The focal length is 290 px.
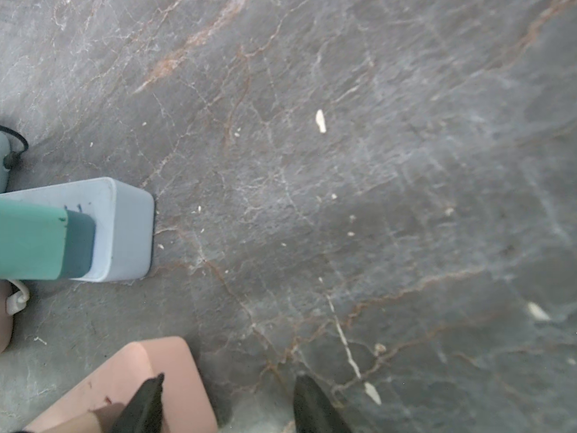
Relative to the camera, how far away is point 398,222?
0.10 meters

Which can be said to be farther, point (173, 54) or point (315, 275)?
point (173, 54)

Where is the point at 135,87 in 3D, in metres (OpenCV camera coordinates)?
(-0.089, -0.070, 0.158)

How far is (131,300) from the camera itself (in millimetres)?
139

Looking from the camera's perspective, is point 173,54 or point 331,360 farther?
point 173,54

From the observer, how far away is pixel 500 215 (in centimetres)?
9.7

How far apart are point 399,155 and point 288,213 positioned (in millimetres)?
42

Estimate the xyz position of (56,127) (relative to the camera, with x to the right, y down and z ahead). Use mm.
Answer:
(-165, -59, 182)

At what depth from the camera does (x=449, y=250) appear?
3.93 inches

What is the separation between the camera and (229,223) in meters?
0.13

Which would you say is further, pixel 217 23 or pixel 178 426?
pixel 217 23

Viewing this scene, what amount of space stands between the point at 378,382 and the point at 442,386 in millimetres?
17

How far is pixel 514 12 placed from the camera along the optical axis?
10.4 cm

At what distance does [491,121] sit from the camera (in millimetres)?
101

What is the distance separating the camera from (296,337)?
4.33 inches

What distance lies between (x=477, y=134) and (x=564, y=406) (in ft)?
0.23

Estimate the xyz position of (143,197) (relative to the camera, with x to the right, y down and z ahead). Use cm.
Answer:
(-7.1, -0.9, 13.2)

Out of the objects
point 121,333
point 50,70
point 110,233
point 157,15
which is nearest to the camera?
point 110,233

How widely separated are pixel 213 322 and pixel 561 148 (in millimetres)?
122

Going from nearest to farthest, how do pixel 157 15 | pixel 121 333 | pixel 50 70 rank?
pixel 121 333
pixel 157 15
pixel 50 70

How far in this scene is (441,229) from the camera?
10.1cm

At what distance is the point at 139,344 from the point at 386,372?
0.08m

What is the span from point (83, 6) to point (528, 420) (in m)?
0.30
